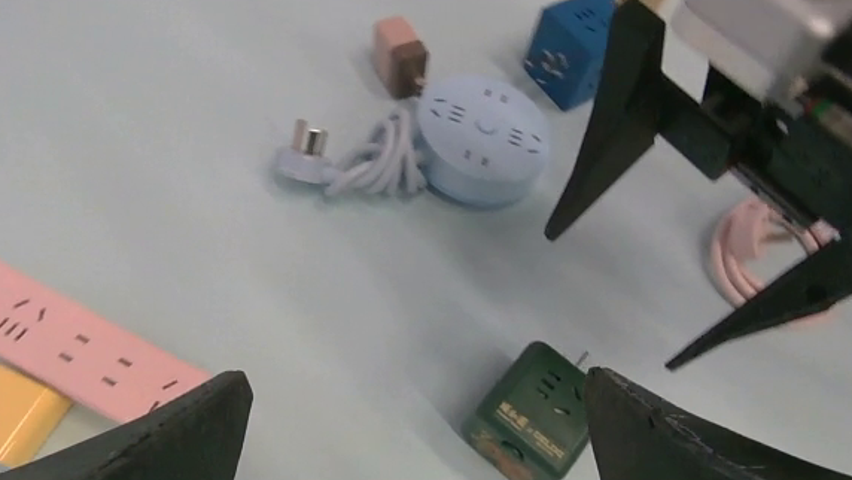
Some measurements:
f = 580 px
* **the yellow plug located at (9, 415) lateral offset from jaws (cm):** 20.8 to the left
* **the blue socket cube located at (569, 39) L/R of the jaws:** right
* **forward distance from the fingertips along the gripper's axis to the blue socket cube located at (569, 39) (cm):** 34.3
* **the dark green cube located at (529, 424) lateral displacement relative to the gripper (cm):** 5.9 to the right
